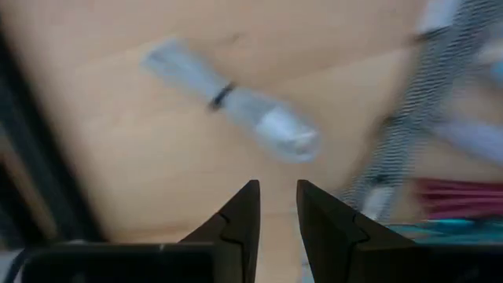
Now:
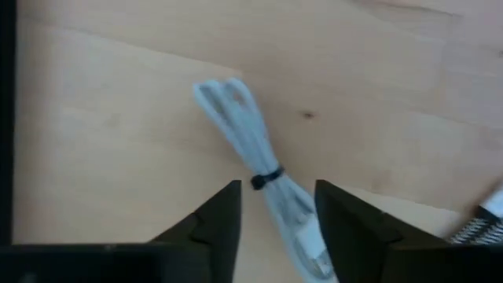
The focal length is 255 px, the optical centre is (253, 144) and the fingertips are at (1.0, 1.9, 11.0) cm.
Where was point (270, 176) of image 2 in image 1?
[222, 93]
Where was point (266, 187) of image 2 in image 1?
[223, 104]
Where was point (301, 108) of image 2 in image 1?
[226, 35]
